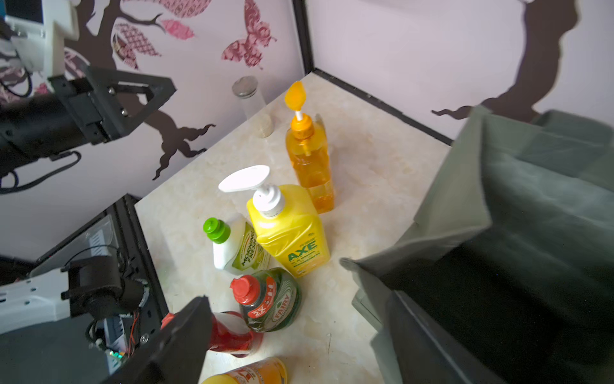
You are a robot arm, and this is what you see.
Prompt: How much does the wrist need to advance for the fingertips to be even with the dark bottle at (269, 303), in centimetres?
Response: 12.1 centimetres more.

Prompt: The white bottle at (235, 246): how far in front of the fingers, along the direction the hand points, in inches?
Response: Estimated 7.8 inches.

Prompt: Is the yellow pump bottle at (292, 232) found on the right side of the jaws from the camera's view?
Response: no

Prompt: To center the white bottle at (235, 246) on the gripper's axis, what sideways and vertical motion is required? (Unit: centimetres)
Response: The sideways and vertical offset from the gripper's axis to the white bottle at (235, 246) is 10.2 centimetres to the left and 14.3 centimetres down.

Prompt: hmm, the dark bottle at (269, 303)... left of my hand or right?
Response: The dark bottle at (269, 303)? left.

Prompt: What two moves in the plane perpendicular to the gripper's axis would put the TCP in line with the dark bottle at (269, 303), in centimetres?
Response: To line the gripper up with the dark bottle at (269, 303) in its own frame, it should move 4.0 centimetres to the left and 16.2 centimetres down.

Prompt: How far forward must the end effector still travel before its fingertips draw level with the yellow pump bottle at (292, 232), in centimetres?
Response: Approximately 15.4 centimetres.

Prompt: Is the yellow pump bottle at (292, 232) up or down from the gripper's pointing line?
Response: In the gripper frame, pointing straight at the yellow pump bottle at (292, 232) requires the gripper to move down.

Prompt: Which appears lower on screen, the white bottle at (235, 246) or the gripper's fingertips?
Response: The gripper's fingertips are lower in the image.

